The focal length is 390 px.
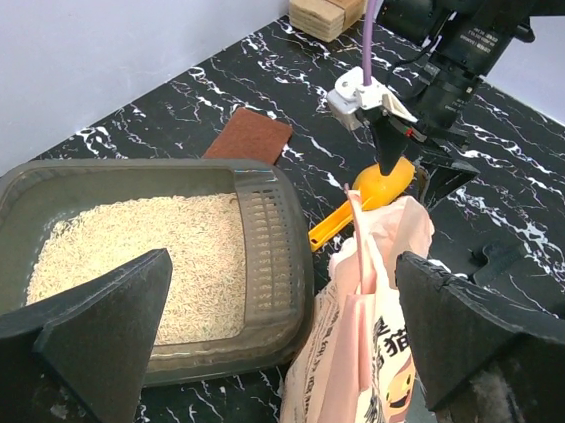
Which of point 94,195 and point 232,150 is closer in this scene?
point 94,195

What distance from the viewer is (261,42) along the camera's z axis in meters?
0.756

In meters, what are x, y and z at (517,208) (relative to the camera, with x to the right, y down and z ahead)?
(0.354, -0.005, 0.580)

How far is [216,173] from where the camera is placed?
49.2cm

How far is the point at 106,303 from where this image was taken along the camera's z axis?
97mm

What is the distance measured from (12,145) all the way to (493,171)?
72.5 cm

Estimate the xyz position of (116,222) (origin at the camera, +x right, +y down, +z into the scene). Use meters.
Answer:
(-0.219, 0.014, 0.515)

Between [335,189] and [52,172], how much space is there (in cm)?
37.1

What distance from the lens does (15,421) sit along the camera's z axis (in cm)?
6.8

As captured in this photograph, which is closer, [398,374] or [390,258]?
[398,374]

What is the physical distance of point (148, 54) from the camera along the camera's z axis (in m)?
0.625

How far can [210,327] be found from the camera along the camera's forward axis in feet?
1.483

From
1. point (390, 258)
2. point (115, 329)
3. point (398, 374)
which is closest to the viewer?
point (115, 329)

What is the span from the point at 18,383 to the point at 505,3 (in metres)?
0.382

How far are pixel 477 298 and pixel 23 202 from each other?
498 millimetres

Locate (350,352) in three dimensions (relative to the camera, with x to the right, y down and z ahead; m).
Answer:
(0.033, 0.069, 0.191)

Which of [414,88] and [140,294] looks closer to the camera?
[140,294]

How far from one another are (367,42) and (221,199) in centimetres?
28.3

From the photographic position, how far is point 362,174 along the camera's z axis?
22.13 inches

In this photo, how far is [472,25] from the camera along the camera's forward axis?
1.118 ft

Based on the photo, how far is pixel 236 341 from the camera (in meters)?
0.370

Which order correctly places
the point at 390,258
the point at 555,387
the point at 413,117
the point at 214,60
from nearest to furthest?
the point at 555,387, the point at 390,258, the point at 413,117, the point at 214,60

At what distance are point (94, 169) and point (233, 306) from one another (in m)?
0.233
